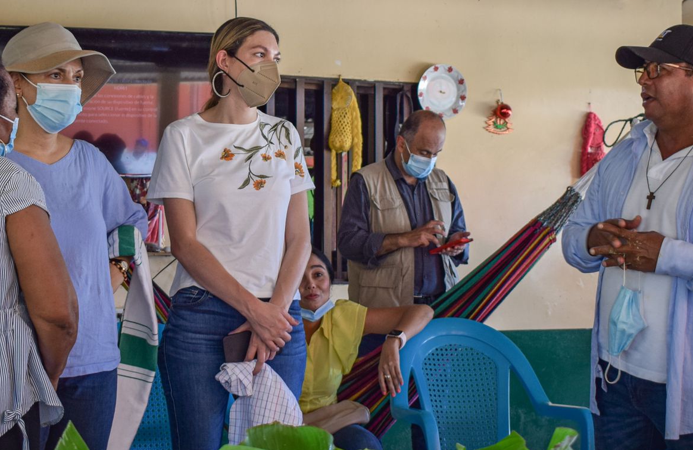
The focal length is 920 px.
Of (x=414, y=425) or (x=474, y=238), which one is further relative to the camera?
(x=474, y=238)

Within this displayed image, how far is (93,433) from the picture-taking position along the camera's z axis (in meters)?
2.00

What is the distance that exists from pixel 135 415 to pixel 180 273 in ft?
1.46

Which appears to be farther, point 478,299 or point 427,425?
point 478,299

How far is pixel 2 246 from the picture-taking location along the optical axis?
1519mm

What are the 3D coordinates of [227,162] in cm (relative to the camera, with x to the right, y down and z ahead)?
(-26, -14, 203)

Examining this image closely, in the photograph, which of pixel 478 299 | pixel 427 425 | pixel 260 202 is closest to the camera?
pixel 260 202

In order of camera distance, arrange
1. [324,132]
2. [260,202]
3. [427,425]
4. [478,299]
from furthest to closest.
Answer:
[324,132]
[478,299]
[427,425]
[260,202]

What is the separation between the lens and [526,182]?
4.75m

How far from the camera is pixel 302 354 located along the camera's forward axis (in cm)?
206

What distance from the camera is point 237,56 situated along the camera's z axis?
213 centimetres

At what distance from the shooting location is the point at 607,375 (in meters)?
2.11

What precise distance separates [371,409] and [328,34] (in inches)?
79.9

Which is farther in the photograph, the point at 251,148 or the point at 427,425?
the point at 427,425

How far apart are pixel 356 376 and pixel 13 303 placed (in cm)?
161

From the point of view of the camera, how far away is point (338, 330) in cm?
295

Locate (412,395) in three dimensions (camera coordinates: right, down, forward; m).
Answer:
(0.22, 0.56, 3.02)

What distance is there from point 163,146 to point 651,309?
1139 mm

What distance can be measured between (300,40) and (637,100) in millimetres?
1909

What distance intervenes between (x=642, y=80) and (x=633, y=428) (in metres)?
0.80

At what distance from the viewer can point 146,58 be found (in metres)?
4.02

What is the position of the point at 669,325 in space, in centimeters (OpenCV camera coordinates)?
(70, 22, 203)

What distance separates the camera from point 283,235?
210cm
